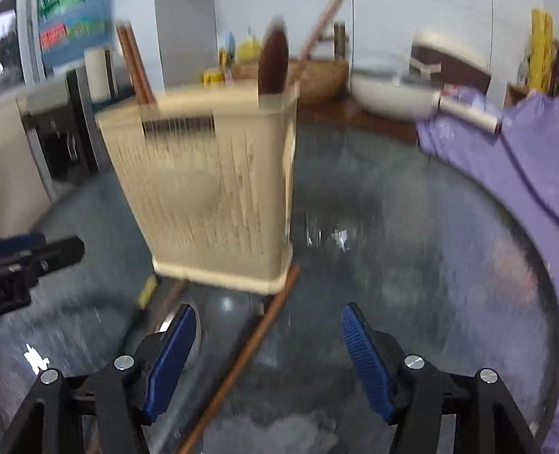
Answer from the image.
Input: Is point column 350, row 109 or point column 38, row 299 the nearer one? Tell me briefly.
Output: Looks like point column 38, row 299.
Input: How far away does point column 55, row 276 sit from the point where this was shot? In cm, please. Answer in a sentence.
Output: It's roughly 24.6 centimetres from the lens.
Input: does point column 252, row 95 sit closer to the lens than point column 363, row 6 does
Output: Yes.
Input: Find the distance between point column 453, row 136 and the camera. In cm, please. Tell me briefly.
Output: 58.8 centimetres.
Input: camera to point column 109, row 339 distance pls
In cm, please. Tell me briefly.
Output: Close to 19.0 centimetres.
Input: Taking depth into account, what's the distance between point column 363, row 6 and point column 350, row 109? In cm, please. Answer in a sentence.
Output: They're about 52.8 centimetres apart.
